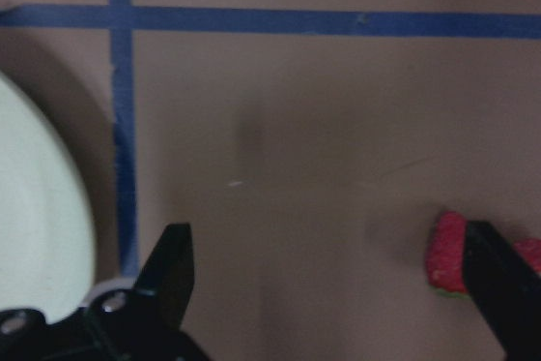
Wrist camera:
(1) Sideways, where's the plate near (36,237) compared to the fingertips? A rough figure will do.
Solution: left by 5 in
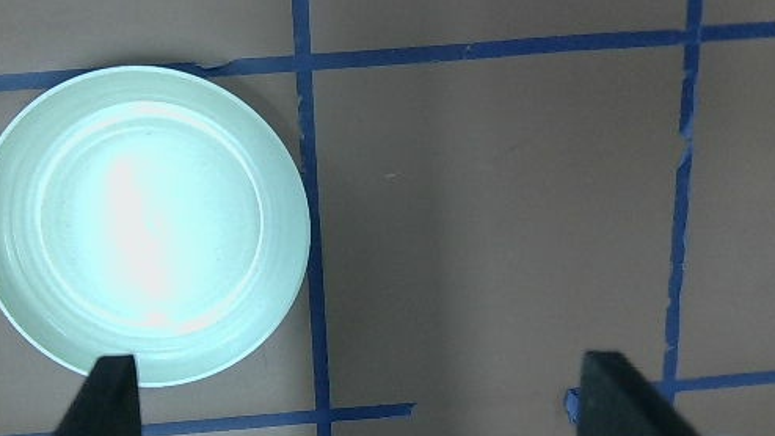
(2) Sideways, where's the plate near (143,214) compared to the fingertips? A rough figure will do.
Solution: left by 5 in
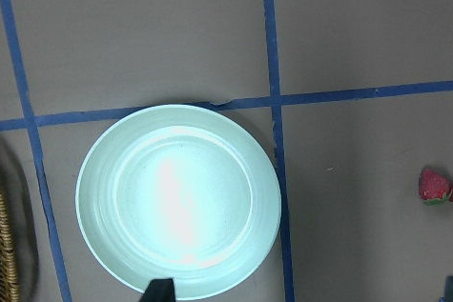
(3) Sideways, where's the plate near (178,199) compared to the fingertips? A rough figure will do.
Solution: left by 5 in
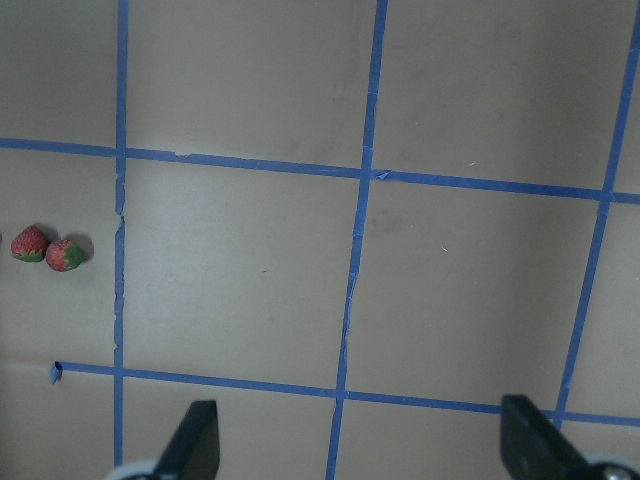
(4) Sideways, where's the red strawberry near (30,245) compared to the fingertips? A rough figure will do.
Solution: left by 12 in
